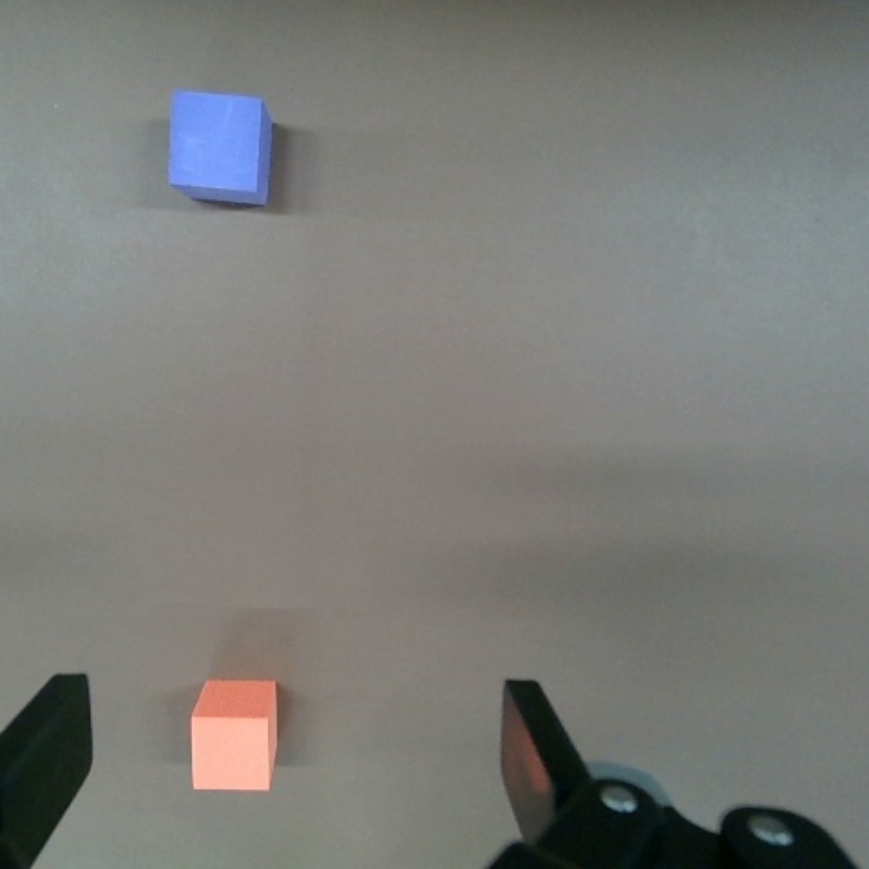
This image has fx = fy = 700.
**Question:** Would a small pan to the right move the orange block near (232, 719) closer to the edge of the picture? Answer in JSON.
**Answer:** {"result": "yes"}

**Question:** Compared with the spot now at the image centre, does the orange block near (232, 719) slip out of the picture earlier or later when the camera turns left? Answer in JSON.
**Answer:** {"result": "later"}

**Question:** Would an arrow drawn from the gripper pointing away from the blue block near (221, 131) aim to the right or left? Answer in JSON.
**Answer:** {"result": "right"}

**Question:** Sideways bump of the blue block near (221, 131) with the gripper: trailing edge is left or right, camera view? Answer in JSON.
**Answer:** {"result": "right"}

